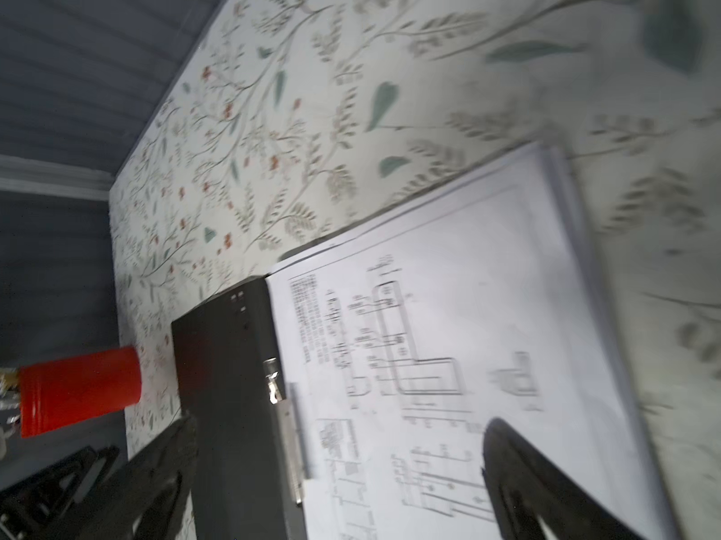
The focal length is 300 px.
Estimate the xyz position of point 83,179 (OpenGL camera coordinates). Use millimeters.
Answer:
(-629, 192, -642)

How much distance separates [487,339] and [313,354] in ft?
0.425

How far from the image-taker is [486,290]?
16.1 cm

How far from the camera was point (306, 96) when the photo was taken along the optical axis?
0.788 feet

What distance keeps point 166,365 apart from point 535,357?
0.496 meters

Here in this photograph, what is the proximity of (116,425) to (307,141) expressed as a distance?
0.754 m

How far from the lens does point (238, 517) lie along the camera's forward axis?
314 millimetres

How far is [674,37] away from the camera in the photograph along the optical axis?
0.386 feet

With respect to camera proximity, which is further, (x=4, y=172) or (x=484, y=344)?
(x=4, y=172)

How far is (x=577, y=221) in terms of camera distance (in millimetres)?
137

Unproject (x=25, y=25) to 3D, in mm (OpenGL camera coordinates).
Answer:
(-404, 276, -332)

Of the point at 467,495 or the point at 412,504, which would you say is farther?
the point at 412,504

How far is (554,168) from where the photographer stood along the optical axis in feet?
0.463

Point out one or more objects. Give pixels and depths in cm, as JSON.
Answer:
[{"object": "metal clip", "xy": [286, 421], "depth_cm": 25.9}]

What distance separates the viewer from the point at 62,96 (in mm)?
439

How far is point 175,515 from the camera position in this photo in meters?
0.079

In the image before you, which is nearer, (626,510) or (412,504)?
(626,510)

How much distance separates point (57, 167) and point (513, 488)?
90.1 cm
